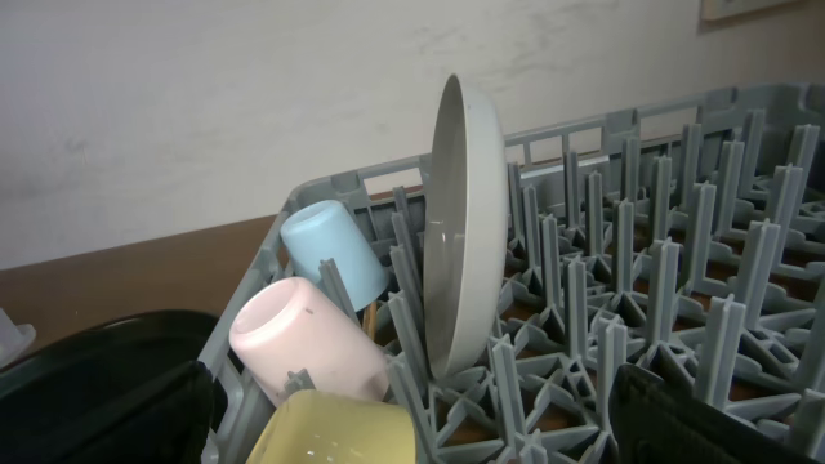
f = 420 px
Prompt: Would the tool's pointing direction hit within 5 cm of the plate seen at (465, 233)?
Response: Yes

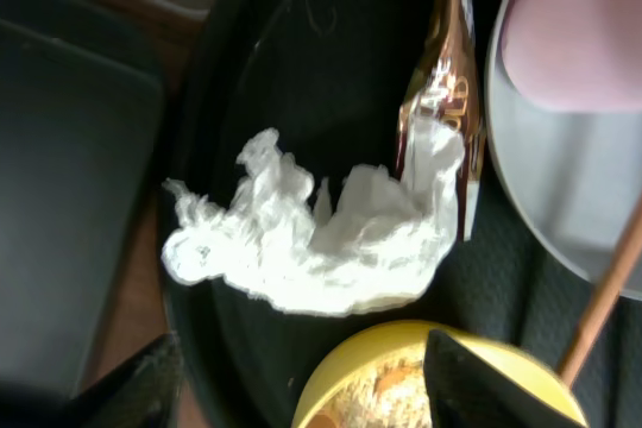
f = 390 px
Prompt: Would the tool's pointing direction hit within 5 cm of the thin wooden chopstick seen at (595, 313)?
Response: No

